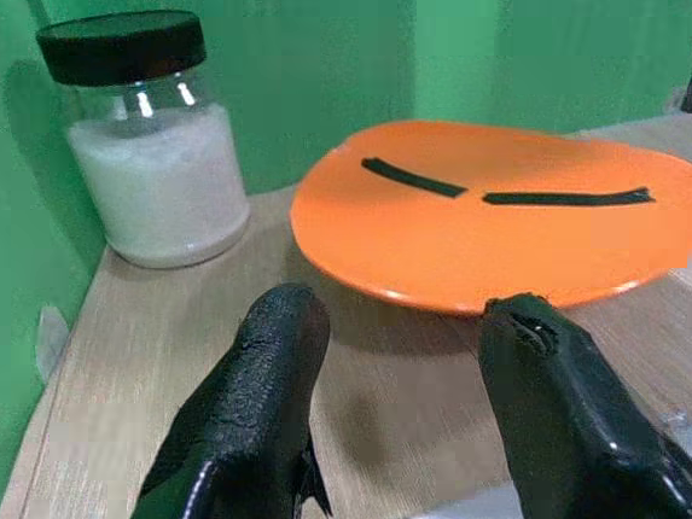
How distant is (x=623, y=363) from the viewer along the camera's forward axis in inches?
9.98

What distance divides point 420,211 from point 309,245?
83 millimetres

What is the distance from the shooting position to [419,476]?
0.212 meters

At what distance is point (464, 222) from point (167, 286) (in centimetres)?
20.8

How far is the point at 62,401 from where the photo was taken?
265 millimetres

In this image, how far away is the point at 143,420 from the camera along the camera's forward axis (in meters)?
0.250

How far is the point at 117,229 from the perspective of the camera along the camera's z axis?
1.153 ft

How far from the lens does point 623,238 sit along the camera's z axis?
9.27 inches

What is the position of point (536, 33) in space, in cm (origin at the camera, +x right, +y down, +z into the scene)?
(17.7, -21.0, 45.1)

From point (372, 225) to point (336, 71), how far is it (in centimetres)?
20.7

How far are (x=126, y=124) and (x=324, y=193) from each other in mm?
132

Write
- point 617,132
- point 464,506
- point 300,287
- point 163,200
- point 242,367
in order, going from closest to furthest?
point 242,367
point 300,287
point 464,506
point 163,200
point 617,132

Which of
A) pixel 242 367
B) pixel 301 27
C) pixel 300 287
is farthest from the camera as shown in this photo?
pixel 301 27

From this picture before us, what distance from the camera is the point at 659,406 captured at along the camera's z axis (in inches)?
9.07

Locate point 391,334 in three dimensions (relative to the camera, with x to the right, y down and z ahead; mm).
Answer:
(27, 44, 285)

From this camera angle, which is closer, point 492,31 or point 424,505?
point 424,505

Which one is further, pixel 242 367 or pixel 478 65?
pixel 478 65

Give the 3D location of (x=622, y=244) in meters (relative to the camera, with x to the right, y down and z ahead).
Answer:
(0.133, -0.007, 0.231)

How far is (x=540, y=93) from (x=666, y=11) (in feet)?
0.470

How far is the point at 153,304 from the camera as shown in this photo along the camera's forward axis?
331mm

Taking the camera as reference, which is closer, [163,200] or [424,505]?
[424,505]

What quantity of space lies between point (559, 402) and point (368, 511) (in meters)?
0.164

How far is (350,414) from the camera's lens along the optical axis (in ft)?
0.793
